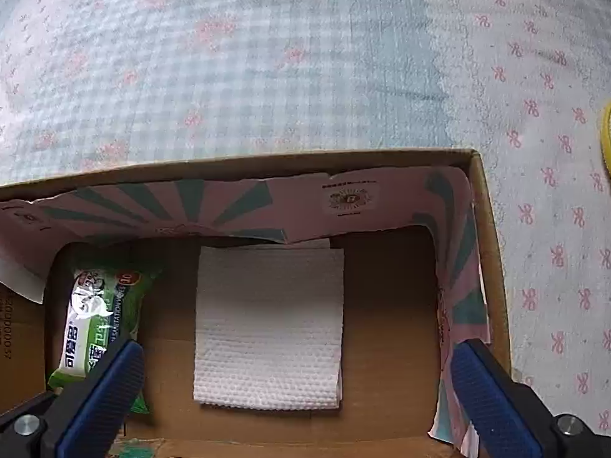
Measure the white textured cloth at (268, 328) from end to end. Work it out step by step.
Real size: about 10.2 cm
Opposite edges: (266, 408), (270, 251)
Size in the image = sqrt((270 - 266)^2 + (408 - 251)^2) = 157 px
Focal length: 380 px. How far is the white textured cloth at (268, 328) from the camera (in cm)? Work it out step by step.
Distance from the camera = focal length * real size / size in the image = 380 * 10.2 / 157 = 24.7 cm
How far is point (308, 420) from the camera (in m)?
0.225
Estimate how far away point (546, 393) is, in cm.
20.6
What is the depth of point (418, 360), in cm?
22.3
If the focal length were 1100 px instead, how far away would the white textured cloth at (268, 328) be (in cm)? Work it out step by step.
Distance from the camera = focal length * real size / size in the image = 1100 * 10.2 / 157 = 71.5 cm
